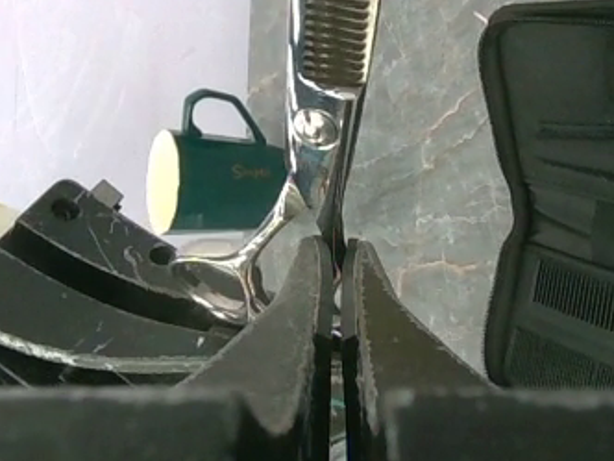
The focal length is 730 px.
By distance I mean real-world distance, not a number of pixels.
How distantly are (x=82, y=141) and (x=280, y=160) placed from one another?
23.6cm

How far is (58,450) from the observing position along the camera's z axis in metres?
0.04

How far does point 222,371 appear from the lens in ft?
0.28

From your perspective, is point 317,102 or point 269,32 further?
point 269,32

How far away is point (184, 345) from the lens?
0.19 meters

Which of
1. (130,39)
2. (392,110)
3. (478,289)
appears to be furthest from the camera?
(130,39)

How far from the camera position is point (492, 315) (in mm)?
389

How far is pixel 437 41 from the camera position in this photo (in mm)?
450

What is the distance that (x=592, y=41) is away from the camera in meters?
0.28

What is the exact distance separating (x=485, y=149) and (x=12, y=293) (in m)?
0.29

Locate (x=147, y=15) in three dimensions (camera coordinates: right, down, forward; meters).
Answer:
(-0.166, -0.224, 0.744)

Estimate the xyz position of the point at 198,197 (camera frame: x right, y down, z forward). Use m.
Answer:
(-0.082, -0.027, 0.564)

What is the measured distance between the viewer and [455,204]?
0.44m

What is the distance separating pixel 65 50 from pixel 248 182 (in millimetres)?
268

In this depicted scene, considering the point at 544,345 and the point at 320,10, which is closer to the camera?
the point at 320,10

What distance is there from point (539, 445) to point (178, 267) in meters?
0.17

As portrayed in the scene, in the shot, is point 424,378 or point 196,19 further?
point 196,19

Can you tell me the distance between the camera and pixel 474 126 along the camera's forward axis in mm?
420

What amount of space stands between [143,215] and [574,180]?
52.6 cm

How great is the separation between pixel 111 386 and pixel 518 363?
0.812 ft

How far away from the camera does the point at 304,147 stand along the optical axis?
12.8 centimetres

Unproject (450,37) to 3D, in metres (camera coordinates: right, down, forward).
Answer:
(0.090, -0.120, 0.438)

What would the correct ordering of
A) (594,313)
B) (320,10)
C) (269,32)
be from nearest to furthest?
(320,10) < (594,313) < (269,32)
